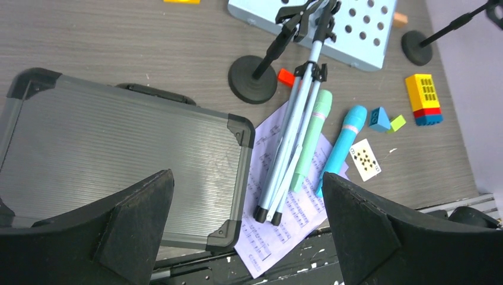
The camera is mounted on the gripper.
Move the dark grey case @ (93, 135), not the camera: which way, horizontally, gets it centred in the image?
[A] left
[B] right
B
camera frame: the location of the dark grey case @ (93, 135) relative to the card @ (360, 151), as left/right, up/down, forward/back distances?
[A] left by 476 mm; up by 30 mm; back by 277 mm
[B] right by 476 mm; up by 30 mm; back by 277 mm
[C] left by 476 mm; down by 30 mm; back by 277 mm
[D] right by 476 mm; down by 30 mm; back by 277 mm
A
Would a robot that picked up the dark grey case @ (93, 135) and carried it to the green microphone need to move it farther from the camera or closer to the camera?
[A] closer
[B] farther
B
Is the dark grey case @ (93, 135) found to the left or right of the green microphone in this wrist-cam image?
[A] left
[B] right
A
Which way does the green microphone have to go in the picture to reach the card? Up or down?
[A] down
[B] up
A
